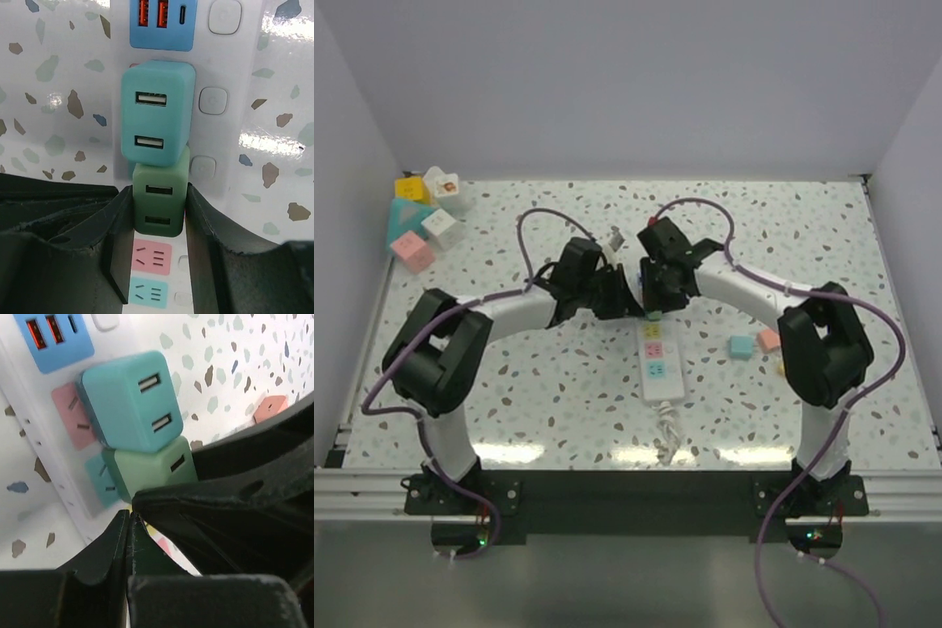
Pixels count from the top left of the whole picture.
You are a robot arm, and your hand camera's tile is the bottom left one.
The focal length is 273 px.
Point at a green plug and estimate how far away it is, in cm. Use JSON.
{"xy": [151, 469], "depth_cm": 12.9}
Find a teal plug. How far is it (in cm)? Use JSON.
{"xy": [126, 402], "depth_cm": 11.4}
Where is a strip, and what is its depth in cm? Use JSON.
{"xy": [119, 339], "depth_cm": 15.7}
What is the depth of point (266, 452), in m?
0.122
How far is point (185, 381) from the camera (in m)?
0.241
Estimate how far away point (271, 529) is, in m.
0.092
